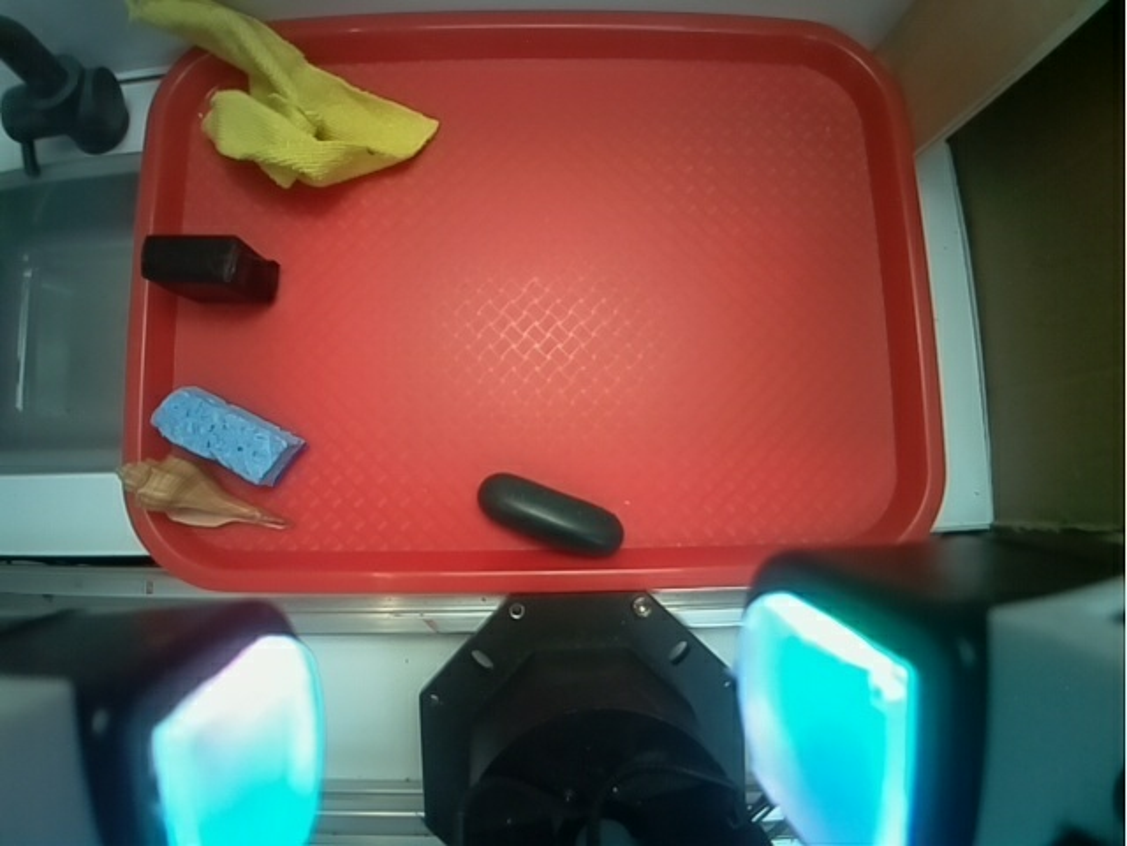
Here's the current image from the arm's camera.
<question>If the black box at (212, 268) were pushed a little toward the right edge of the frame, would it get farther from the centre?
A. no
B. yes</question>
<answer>A</answer>
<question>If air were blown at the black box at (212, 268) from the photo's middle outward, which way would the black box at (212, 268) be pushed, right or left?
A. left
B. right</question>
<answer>A</answer>
